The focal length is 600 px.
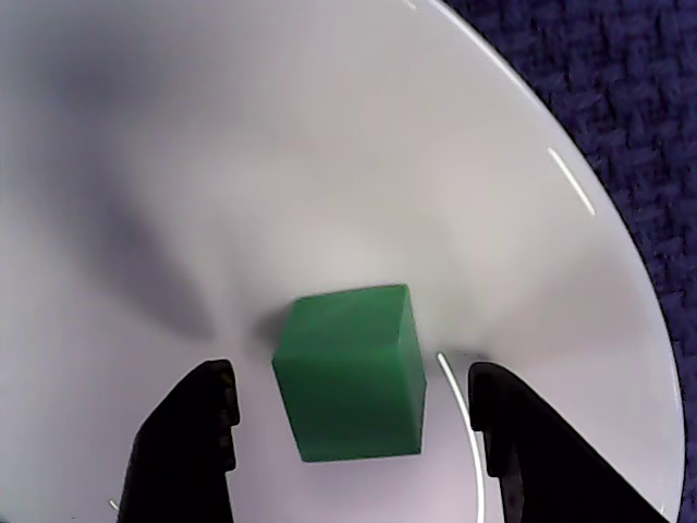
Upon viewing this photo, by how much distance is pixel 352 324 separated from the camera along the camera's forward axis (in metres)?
0.09

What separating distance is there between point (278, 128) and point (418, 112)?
21mm

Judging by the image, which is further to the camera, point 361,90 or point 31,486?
point 31,486

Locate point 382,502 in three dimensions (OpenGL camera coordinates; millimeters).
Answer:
(-2, -51, -115)

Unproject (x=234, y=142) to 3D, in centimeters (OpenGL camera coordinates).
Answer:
(-2.4, 1.8, -8.8)

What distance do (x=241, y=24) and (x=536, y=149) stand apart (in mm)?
49

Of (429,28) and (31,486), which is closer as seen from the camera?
(429,28)

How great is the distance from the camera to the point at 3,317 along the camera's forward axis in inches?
3.97

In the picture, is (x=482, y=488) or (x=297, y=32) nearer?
(x=297, y=32)

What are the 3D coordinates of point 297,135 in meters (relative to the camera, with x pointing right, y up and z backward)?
(-0.014, 0.018, -0.088)

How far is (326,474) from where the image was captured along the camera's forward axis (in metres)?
0.11

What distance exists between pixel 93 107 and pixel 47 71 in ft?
0.04

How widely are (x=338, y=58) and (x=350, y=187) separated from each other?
2.0 cm

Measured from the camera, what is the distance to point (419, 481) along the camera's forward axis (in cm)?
11.3

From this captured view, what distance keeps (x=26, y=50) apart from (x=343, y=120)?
0.203 feet

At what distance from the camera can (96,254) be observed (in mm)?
95

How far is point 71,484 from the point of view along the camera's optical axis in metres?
0.12

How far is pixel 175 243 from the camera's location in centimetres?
9.5

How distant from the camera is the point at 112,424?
0.361 ft

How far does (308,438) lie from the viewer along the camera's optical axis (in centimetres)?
8.9

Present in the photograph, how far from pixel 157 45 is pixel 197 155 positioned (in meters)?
0.02
